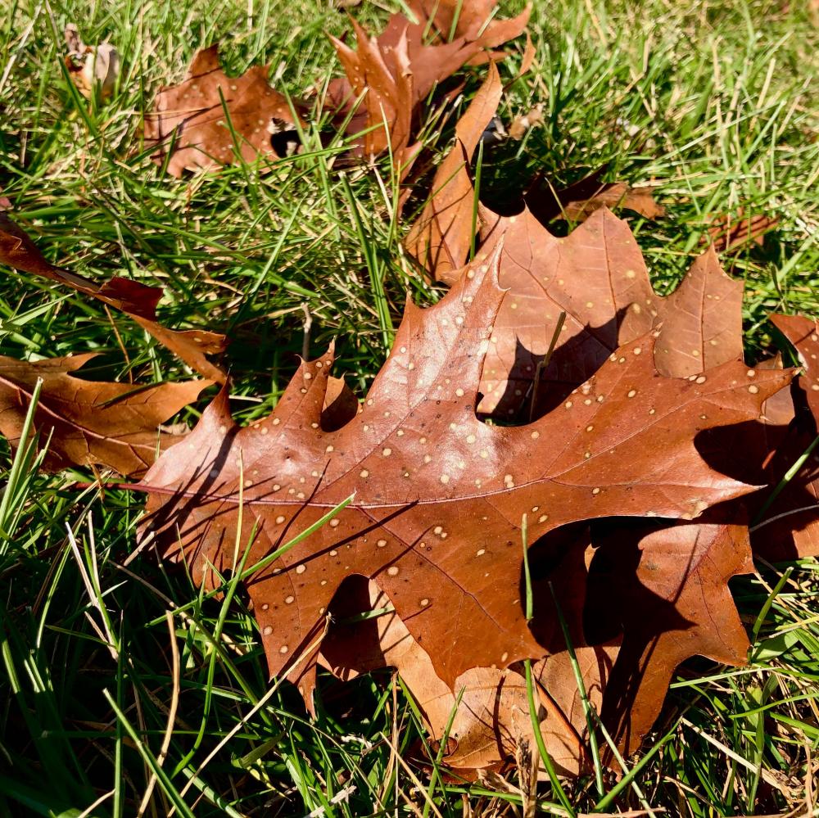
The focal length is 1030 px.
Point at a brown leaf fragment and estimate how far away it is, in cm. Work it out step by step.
Position in the image: (436, 485)
Edges: (147, 535), (785, 382)
Apparent size = sqrt((785 - 147)^2 + (535 - 382)^2) = 656 px
Physical size ≈ 14.0 cm
Distance from the camera = focal length * physical size / apparent size = 1030 * 14.0 / 656 = 22.0 cm
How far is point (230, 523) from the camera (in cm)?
22.9
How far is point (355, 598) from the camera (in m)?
0.23
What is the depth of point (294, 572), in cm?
22.0
